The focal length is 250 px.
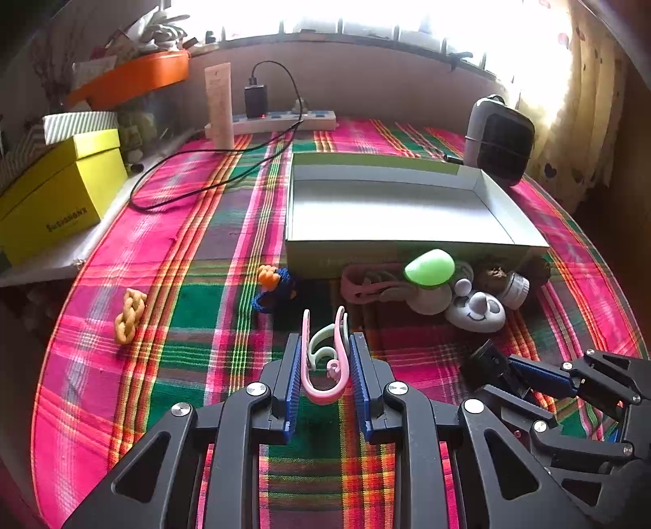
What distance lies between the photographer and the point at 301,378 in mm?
104

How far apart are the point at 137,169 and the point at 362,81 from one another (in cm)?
52.4

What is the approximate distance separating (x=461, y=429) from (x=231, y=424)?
7.0 centimetres

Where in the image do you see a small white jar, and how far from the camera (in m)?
(515, 290), 0.150 m

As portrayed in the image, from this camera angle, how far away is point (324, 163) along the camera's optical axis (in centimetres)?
25.4

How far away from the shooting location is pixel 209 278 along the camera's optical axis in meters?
0.17

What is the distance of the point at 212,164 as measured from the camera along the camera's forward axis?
0.30 meters

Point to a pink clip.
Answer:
(324,366)

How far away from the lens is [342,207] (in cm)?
23.4

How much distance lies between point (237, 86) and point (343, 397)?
64.2 centimetres

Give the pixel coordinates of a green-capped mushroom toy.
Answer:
(429, 269)

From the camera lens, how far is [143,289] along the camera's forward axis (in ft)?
0.54

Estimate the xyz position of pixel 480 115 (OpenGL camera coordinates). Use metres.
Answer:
(0.223, 0.231, -0.252)

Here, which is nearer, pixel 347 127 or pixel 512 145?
pixel 512 145

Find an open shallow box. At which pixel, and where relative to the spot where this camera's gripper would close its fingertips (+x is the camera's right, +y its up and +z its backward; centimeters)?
[407,244], offset (5.4, 5.5, -2.6)

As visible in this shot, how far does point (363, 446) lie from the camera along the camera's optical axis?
0.350 feet

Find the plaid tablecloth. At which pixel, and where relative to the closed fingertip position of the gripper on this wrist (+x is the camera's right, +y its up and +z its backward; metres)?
[183, 309], offset (-0.099, 0.011, -0.025)

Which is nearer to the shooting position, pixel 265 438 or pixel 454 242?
pixel 265 438

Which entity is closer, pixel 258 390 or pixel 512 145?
pixel 258 390

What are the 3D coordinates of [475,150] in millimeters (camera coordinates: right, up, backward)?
(224, 188, -291)

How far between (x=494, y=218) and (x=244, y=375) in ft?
0.99

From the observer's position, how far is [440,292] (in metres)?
0.15
